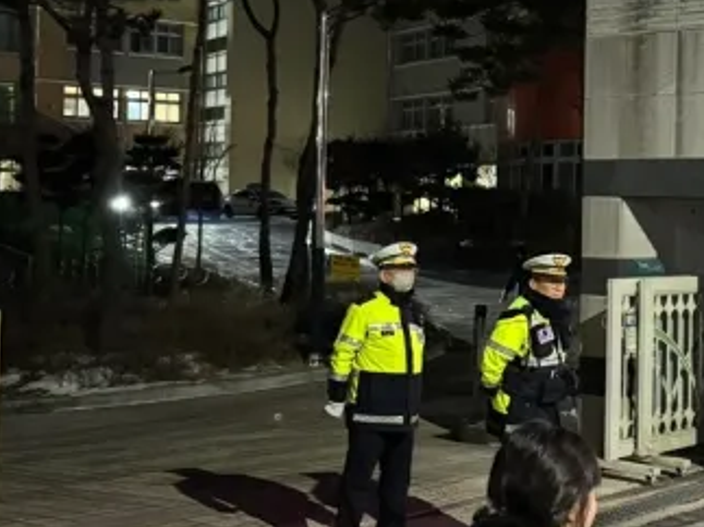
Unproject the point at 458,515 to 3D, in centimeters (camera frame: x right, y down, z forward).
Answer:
(74, 174, 817)

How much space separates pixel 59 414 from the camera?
45.1ft

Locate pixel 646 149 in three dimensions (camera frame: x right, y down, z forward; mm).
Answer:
(2495, -974, 9787)

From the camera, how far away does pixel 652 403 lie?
9.41 metres

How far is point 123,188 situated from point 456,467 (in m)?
14.9

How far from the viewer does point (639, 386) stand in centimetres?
923

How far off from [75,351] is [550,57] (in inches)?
989

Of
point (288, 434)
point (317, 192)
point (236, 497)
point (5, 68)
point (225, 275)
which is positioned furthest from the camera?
point (5, 68)

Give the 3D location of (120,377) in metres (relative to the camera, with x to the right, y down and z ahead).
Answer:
(-2.94, 1.47, 15.90)

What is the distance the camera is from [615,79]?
394 inches

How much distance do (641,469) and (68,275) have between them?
14.2 metres

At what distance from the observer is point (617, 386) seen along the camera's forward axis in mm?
9253

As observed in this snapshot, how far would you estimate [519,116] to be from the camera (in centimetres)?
4294

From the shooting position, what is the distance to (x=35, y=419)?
13402mm

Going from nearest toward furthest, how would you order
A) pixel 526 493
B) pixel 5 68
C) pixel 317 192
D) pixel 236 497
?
pixel 526 493
pixel 236 497
pixel 317 192
pixel 5 68

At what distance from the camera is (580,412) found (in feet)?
32.7

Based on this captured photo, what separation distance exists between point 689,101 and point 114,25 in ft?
46.7

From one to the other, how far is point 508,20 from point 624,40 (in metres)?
21.0

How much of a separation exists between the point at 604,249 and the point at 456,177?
109 ft

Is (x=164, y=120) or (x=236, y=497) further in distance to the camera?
(x=164, y=120)

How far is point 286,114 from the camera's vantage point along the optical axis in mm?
58094

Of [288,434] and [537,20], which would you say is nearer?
[288,434]

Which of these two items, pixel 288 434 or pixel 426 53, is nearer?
pixel 288 434
